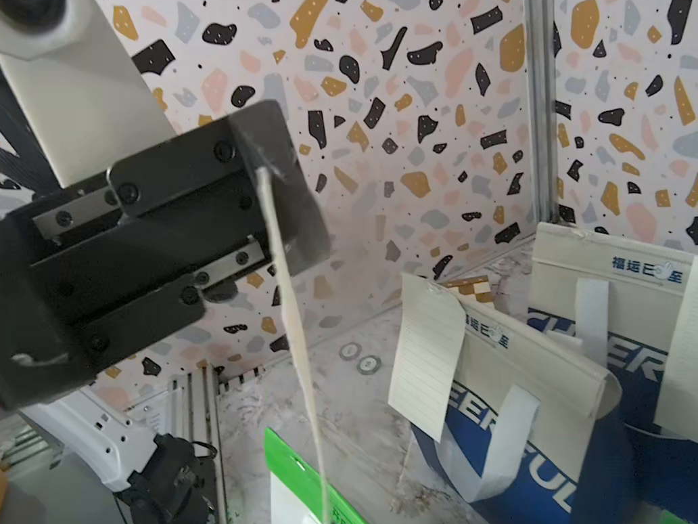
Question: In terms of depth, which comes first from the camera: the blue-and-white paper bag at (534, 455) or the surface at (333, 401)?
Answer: the blue-and-white paper bag at (534, 455)

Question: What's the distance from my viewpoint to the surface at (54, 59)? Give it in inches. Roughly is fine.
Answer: about 6 in

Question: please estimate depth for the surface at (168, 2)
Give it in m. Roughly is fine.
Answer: about 0.63 m

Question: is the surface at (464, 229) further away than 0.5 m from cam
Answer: yes

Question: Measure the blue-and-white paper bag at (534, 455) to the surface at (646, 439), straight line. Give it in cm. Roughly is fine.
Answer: about 14 cm

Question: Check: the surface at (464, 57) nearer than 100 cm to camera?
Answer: yes

